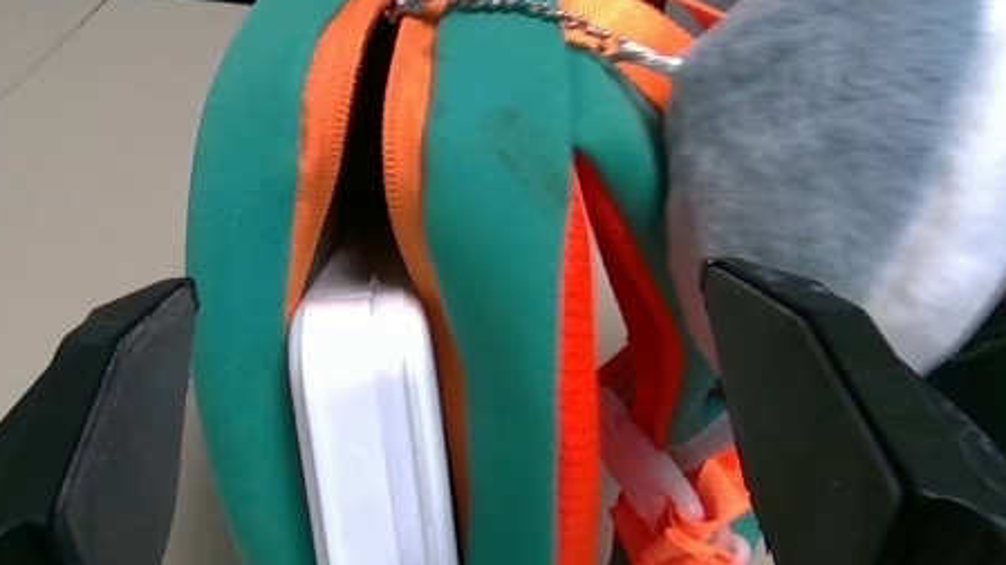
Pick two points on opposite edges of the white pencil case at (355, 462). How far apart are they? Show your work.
Real size ~ 2.7 cm
Endpoints: (303, 470), (445, 450)
Size in the image = sqrt((445 - 303)**2 + (470 - 450)**2) = 143 px
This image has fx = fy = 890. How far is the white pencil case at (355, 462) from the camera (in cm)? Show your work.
Depth = focal length * real size / size in the image = 890 * 2.7 / 143 = 16.8 cm
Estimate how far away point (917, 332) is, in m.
0.139
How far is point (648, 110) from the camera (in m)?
0.180
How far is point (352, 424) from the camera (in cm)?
16.5
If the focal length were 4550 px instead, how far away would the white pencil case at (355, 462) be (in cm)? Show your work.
Depth = focal length * real size / size in the image = 4550 * 2.7 / 143 = 85.9 cm
